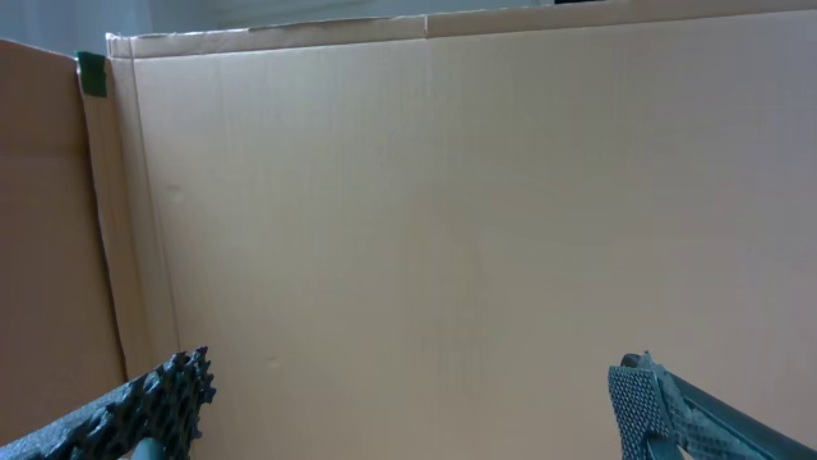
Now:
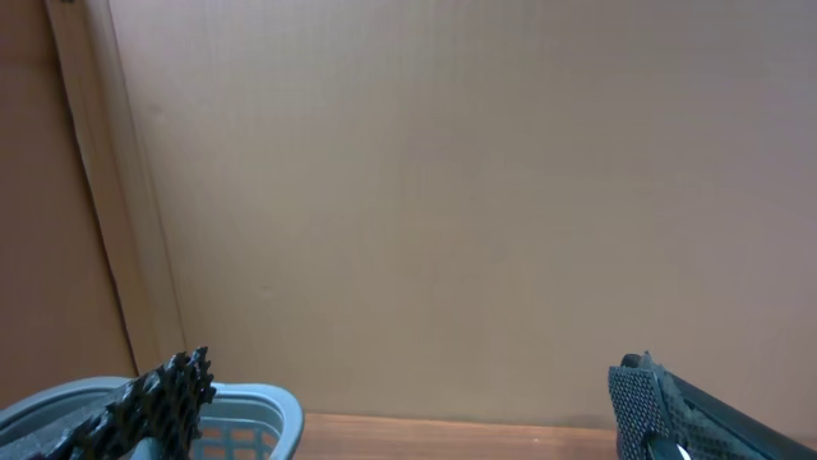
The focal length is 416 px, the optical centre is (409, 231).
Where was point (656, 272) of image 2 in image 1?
[664, 337]
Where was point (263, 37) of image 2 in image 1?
[276, 122]
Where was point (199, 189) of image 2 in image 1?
[211, 263]
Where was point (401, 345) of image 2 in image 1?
[410, 417]
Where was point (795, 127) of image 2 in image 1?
[783, 192]
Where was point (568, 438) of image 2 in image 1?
out of view
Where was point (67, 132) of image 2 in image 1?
[90, 213]
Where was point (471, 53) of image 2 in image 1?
[469, 132]
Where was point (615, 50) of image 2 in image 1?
[604, 126]
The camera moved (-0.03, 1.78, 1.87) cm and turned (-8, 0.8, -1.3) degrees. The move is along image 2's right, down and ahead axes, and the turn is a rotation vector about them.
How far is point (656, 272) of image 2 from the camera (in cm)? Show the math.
In image 1: (664, 337)
Lens distortion: small
With the camera's turn undone = (664, 337) rotated by (8, -0.8, 1.3) degrees = (648, 282)
Parallax in y = 282 - 272 = 10 px
Pixels from centre = 282 - 231 = 51 px
Depth = (focal length * move down - pixels from centre * move ahead) / parallax = (416 * 1.78 - 51 * 1.87) / 10 = (740.48 - 95.37) / 10 = 645.11 / 10 = 64.5 cm
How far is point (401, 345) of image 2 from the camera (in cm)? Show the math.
In image 1: (410, 417)
Lens distortion: small
With the camera's turn undone = (410, 417) rotated by (8, -0.8, 1.3) degrees = (401, 351)
Parallax in y = 351 - 345 = 6 px, too small to triangulate
Estimated depth: about 73.3 cm
